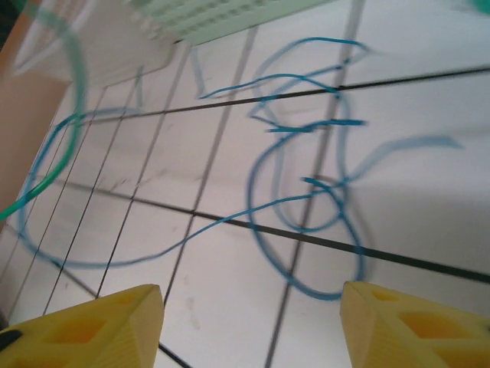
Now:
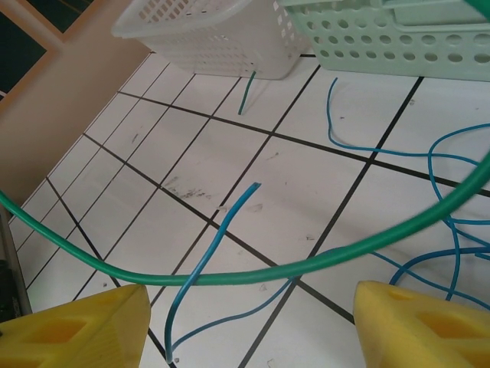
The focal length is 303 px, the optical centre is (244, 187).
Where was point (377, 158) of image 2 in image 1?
[234, 99]
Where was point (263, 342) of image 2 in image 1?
[179, 267]
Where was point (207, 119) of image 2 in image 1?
[119, 121]
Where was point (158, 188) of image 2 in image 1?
[92, 191]
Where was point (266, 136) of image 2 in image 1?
[161, 115]
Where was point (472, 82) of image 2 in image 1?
[285, 17]
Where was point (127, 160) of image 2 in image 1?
[66, 181]
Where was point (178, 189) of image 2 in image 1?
[107, 185]
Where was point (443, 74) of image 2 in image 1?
[264, 18]
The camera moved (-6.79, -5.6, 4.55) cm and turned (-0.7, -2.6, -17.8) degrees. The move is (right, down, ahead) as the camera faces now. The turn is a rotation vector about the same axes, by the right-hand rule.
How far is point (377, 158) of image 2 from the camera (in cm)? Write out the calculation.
In image 1: (234, 99)
Lens distortion: small
Corrected for the turn = (234, 99) rotated by (0.7, 2.6, 17.8) degrees = (276, 98)
Shift in x = 276 - 377 = -101 px
Pixels from centre = 276 - 244 = 32 px
Depth = (focal length * move right - pixels from centre * move ahead) / shift = (303 * (-6.79) - 32 * 4.55) / (-101) = (-2057.37 - 145.6) / (-101) = -2202.97 / (-101) = 21.8 cm
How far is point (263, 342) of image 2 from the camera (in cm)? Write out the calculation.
In image 1: (179, 267)
Lens distortion: small
Corrected for the turn = (179, 267) rotated by (0.7, 2.6, 17.8) degrees = (173, 241)
Shift in y = 241 - 342 = -101 px
Pixels from centre = 241 - 187 = 54 px
Depth = (focal length * move down - pixels from centre * move ahead) / shift = (303 * (-5.6) - 54 * 4.55) / (-101) = (-1696.8 - 245.7) / (-101) = -1942.5 / (-101) = 19.2 cm
